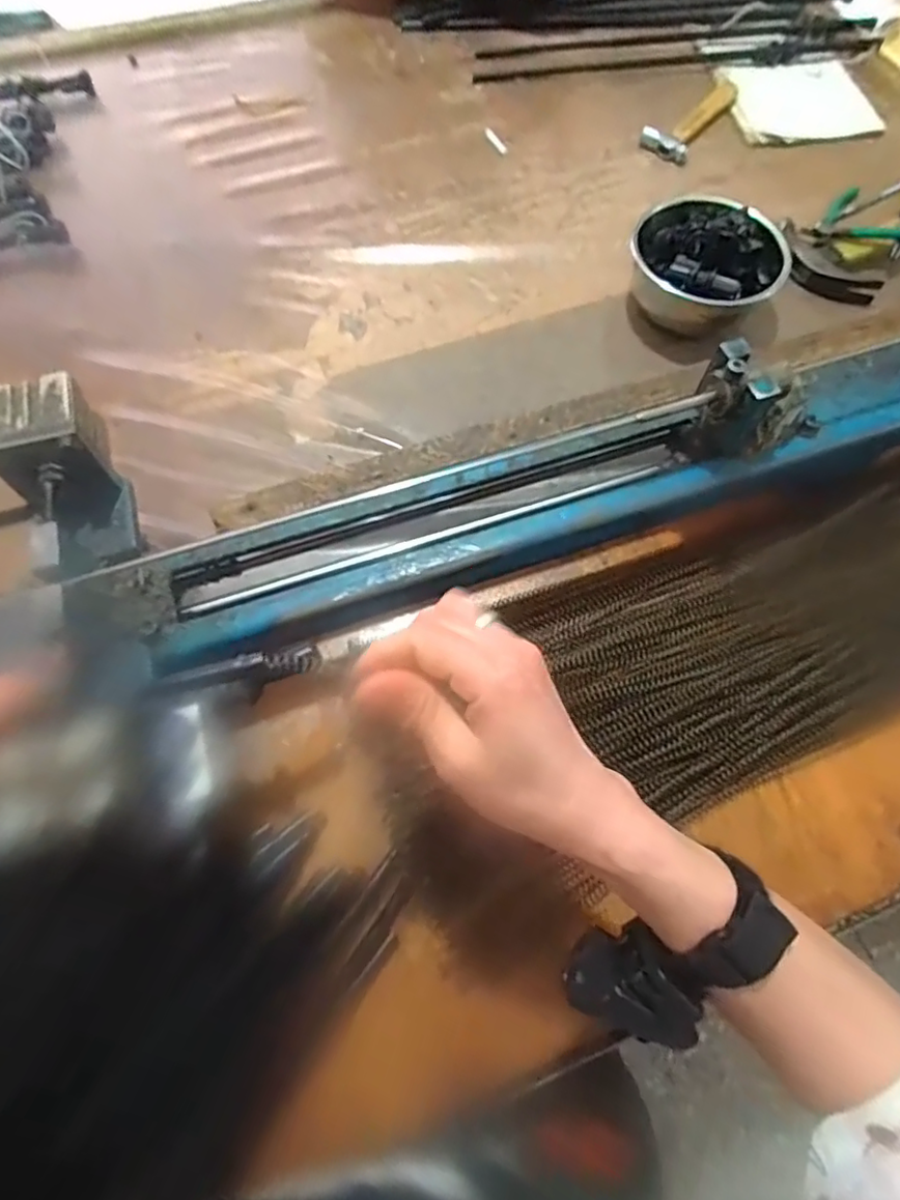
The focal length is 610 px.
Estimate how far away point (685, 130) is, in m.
0.750
